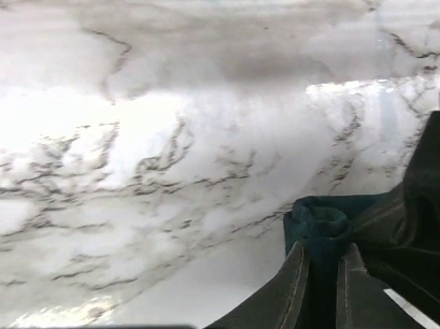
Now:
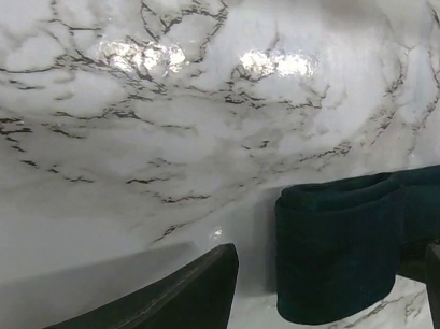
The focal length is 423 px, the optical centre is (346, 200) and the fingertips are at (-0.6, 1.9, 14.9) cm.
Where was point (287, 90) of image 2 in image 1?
[203, 169]
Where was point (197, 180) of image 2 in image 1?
[120, 267]
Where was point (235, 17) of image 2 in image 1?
[130, 119]
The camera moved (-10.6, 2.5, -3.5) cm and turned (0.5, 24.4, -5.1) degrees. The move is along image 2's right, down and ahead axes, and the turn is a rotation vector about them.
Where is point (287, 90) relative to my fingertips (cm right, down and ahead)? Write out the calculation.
In image 1: (203, 169)
Lens distortion: small
Without the rotation = (203, 169) rotated by (-0.5, -24.4, 5.1) degrees = (-44, 138)
Shift in x = -44 - 287 = -331 px
Pixels from centre = -44 - 346 = -390 px
Depth = (focal length * move right - pixels from centre * move ahead) / shift = (423 * (-10.6) - (-390) * (-3.5)) / (-331) = (-4483.8 - 1365) / (-331) = -5848.8 / (-331) = 17.7 cm
Right of the camera = (x - centre x) * depth / focal length = (287 - 346) * 17.7 / 423 = -2.5 cm
Down from the camera = (y - centre y) * depth / focal length = (90 - 200) * 17.7 / 423 = -4.6 cm
Offset = (right, down, depth) - fingertips = (-2.5, -4.6, 17.7) - (-0.6, 1.9, 14.9) = (-1.9, -6.5, 2.8) cm
Between the fingers? no
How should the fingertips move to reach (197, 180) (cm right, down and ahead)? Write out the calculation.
In image 1: (120, 267)
Lens distortion: small
Without the rotation = (120, 267) rotated by (-0.5, -24.4, 5.1) degrees = (-215, 262)
Shift in x = -215 - 197 = -412 px
Pixels from centre = -215 - 346 = -561 px
Depth = (focal length * move right - pixels from centre * move ahead) / shift = (423 * (-10.6) - (-561) * (-3.5)) / (-412) = (-4483.8 - 1963.5) / (-412) = -6447.3 / (-412) = 15.6 cm
Right of the camera = (x - centre x) * depth / focal length = (197 - 346) * 15.6 / 423 = -5.5 cm
Down from the camera = (y - centre y) * depth / focal length = (180 - 200) * 15.6 / 423 = -0.7 cm
Offset = (right, down, depth) - fingertips = (-5.5, -0.7, 15.6) - (-0.6, 1.9, 14.9) = (-4.9, -2.6, 0.7) cm
Between the fingers? no
